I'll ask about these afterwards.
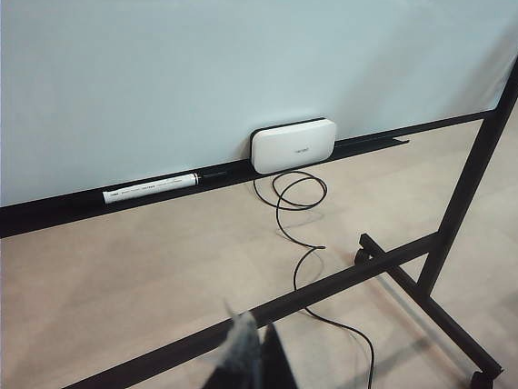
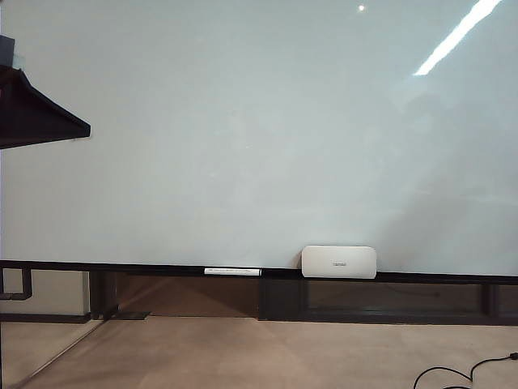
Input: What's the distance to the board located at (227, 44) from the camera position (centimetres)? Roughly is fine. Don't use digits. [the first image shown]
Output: Forty-seven centimetres.
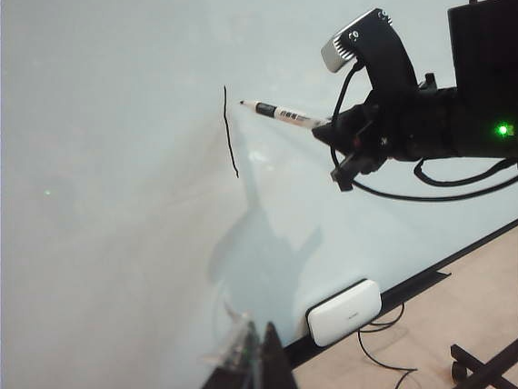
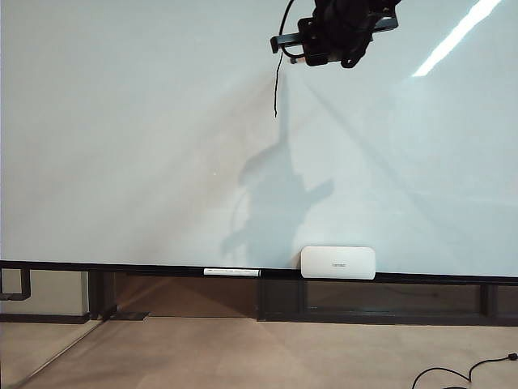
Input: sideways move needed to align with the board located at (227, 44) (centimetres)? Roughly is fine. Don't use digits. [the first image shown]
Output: Seven centimetres left.
